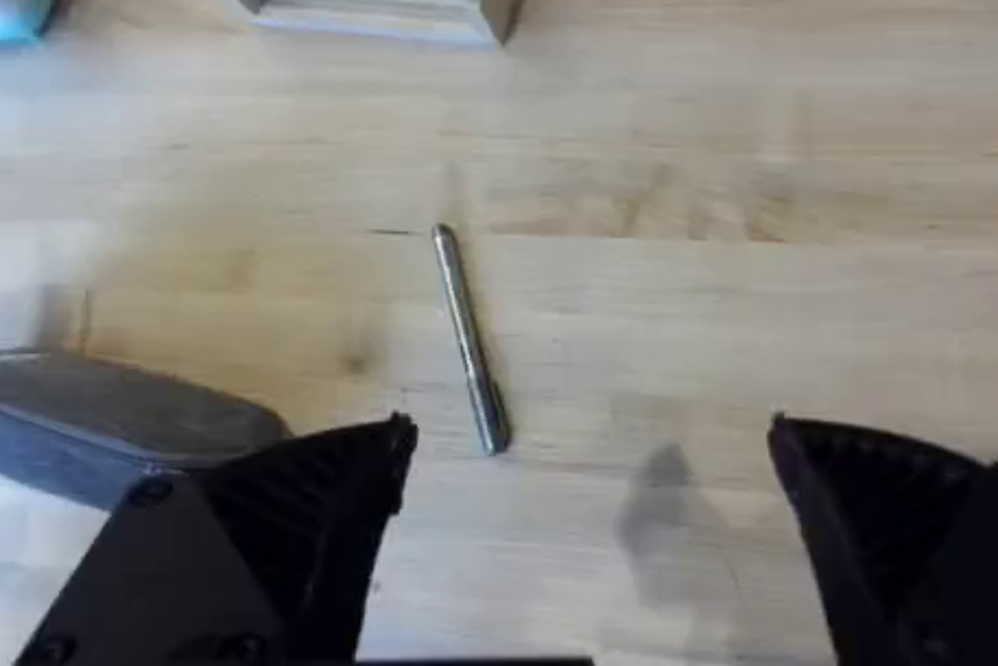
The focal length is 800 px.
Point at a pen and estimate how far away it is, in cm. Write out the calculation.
Location: (470, 341)
Opposite edges: (438, 223), (500, 453)
Apparent span = sqrt((500 - 438)^2 + (453 - 223)^2) = 238 px
Actual span: about 14.5 cm
Distance = focal length * actual span / apparent span = 800 * 14.5 / 238 = 48.7 cm
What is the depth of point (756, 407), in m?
0.429
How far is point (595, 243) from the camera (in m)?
0.466
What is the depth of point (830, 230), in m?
0.437
